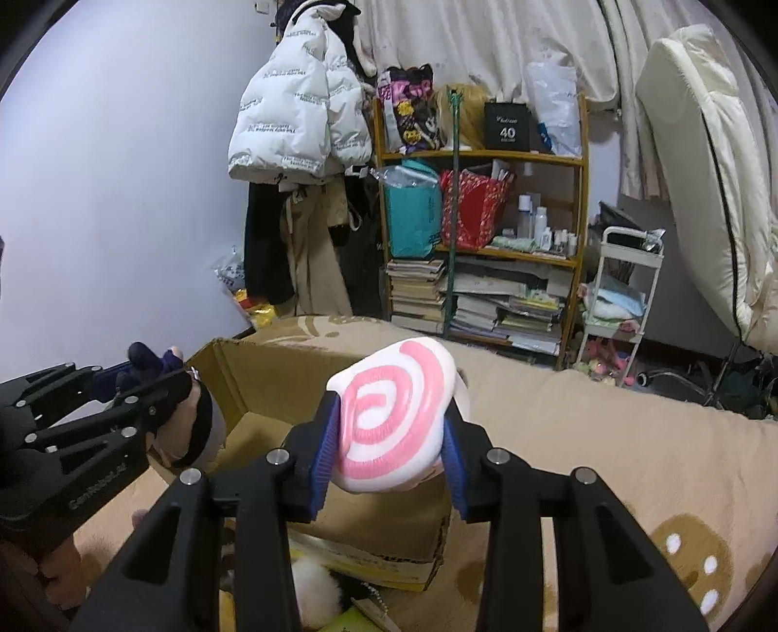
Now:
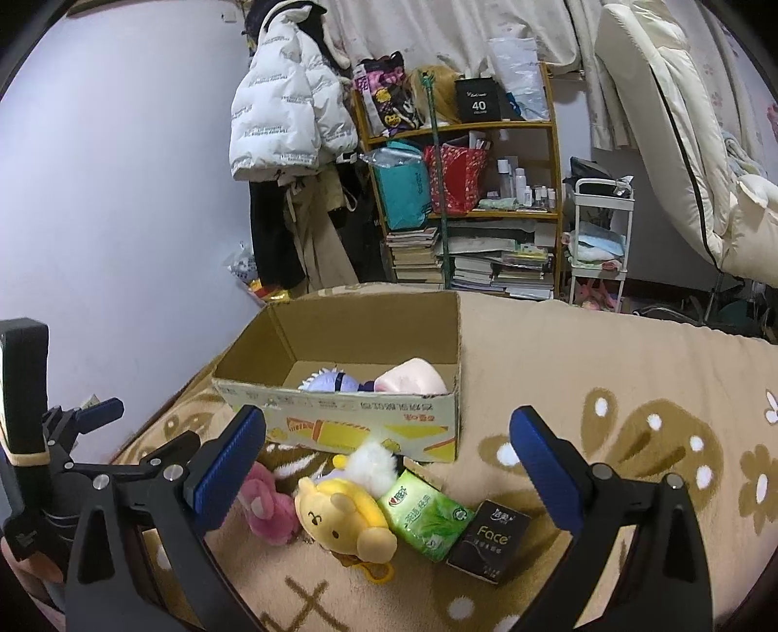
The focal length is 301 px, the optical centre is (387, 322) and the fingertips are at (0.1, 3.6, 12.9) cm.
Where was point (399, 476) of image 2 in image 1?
[344, 611]
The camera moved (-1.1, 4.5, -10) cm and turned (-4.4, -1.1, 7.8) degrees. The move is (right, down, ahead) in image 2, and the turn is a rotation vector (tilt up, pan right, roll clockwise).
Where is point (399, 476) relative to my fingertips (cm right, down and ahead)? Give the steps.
Same point in image 1: (344, 611)
Lens distortion: too large to triangulate
Depth by eye ≈ 24.1 cm
Right of the camera ≈ 1.1 cm
Down from the camera ≈ 13.5 cm
Offset = (right, down, depth) - fingertips = (1.1, 13.5, 24.1) - (0.1, 3.6, 12.9) = (1.0, 9.9, 11.2) cm
Between the fingers? no
